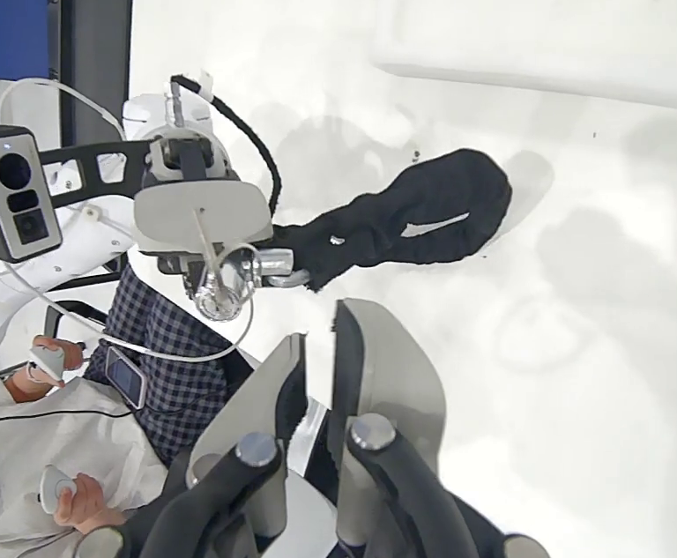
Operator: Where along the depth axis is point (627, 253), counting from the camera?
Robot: 302 millimetres
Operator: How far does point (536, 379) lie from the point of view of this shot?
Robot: 349 millimetres
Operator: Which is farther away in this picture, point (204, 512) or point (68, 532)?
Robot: Point (68, 532)
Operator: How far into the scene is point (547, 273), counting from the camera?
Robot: 335 millimetres
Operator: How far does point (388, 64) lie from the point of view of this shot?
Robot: 353 millimetres
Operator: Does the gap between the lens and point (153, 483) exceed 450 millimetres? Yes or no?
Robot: Yes
